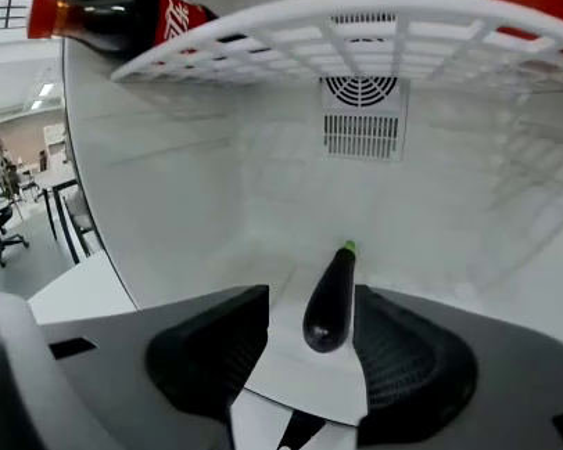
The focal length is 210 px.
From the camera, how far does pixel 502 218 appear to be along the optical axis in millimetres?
154

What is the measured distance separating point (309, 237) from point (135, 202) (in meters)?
0.227

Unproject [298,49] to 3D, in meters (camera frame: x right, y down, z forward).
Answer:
(0.007, -0.104, 0.097)

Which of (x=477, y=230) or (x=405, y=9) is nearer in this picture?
(x=405, y=9)

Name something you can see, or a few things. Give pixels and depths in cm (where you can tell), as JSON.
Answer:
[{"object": "wire shelf", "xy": [394, 21]}, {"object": "fridge", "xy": [214, 231], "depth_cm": 29.3}]

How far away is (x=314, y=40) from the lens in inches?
3.23

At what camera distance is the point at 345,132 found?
223mm

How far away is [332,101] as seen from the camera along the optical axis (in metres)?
0.204

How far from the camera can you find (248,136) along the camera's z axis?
0.281 metres

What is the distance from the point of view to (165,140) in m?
0.192

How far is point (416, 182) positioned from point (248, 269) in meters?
0.256

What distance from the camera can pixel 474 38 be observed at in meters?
0.043

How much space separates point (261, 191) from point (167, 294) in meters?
0.186

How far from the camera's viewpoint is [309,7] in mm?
52

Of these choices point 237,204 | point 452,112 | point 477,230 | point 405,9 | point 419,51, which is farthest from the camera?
point 237,204

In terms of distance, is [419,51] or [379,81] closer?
[419,51]

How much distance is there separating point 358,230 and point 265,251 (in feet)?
0.490

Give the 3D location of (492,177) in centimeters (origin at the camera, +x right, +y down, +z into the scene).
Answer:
(23.7, -4.2, 16.2)
